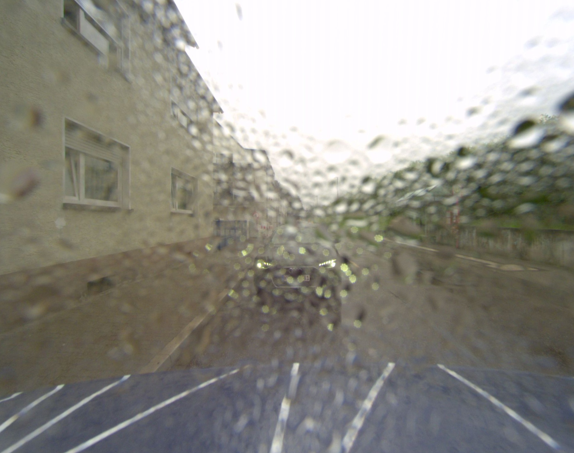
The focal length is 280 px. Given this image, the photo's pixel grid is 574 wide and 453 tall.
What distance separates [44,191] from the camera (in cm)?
425

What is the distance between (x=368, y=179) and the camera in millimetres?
35242

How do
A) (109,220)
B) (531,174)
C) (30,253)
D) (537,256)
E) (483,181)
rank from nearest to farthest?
(30,253)
(109,220)
(537,256)
(531,174)
(483,181)

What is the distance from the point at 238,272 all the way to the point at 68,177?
496 cm

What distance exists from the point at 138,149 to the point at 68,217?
2.74 m

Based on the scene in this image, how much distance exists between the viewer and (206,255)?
11.9 metres

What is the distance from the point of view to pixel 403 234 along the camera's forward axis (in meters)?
21.3

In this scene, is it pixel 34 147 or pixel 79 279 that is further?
pixel 79 279

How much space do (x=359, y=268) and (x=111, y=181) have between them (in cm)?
746

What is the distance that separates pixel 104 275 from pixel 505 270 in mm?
10319

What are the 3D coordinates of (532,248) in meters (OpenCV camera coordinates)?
(7.92, 0.69, 8.82)

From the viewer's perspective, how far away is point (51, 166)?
4356 mm

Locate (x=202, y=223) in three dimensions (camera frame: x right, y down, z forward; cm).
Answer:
(-334, -11, 1141)

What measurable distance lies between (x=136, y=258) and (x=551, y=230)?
42.9 ft

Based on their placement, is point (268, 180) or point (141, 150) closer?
point (141, 150)

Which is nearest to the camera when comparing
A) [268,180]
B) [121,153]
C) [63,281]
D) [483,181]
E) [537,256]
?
[63,281]

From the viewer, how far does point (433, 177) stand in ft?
61.8

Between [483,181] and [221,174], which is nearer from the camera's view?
[483,181]

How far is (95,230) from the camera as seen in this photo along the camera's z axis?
5268 mm

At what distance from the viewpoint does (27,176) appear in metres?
3.98

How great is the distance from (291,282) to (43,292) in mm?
3733

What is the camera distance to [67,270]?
465 cm

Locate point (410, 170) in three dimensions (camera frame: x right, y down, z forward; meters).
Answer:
(9.73, -4.40, 21.71)
